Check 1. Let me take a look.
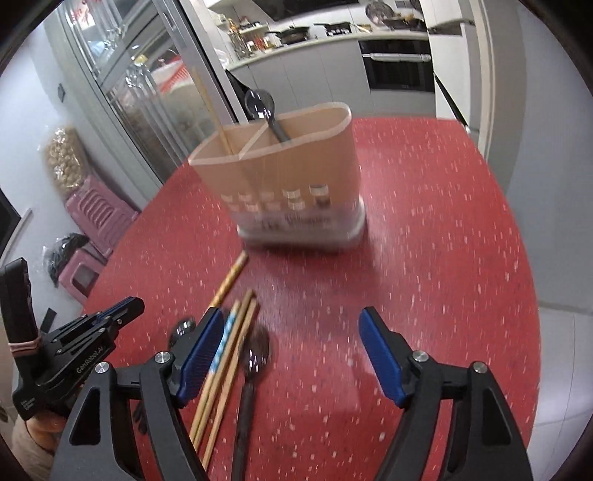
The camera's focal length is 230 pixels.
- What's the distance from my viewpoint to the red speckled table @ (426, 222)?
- It's roughly 22.2 centimeters from the lens.
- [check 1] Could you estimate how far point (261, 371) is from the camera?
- It's 18.0 centimeters away.
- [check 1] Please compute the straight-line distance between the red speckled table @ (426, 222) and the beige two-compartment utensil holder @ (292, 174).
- That's roughly 16.0 centimeters.
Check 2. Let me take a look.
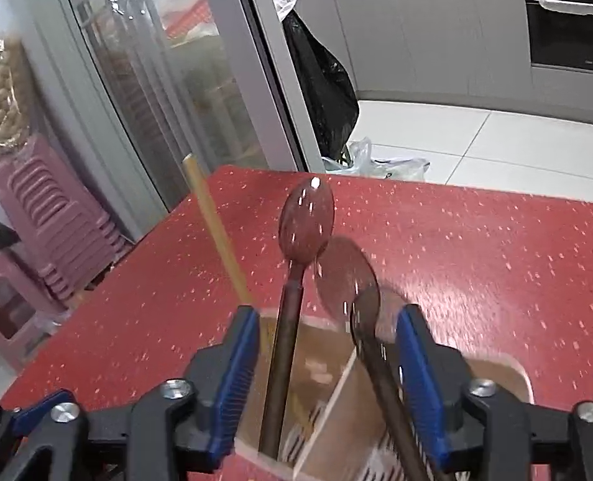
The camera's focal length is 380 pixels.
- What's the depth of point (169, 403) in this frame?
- The camera is 7.5 centimeters from point (169, 403).
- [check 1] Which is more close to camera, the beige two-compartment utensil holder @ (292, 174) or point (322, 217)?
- The beige two-compartment utensil holder @ (292, 174), it seems.
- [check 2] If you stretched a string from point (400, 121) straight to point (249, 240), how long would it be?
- Roughly 157.4 centimeters.
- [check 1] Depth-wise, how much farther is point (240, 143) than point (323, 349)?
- Something like 4.7 centimeters.
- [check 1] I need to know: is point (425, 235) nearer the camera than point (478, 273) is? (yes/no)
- no
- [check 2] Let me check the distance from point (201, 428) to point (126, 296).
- I get 46.1 centimeters.
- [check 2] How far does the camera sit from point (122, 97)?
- 93.1 centimeters or so.
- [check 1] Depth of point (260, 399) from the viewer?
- Its depth is about 16.8 centimeters.
